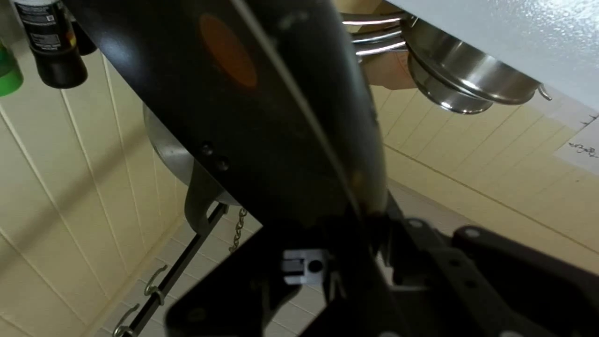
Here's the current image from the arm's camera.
What's the length of the vector from the spot at [187, 280] to the spot at [61, 72] (inches)? A rough figure will do. Leave out the unit.
36
Can you tell how far the spot at [66, 62] is from the camera (inches)? A rough figure will do. Leave out the unit.
15
What is the true 3D distance from the spot at [66, 62] to the spot at [23, 293] (inches)? A rough figure will do. Leave out the unit.
20
What's the camera's distance to the spot at [61, 72] (inches)? A rough figure will do. Leave out the unit.
15
Do you think the spot at [23, 293] or the spot at [26, 211] is closer to the camera?
spot at [26, 211]
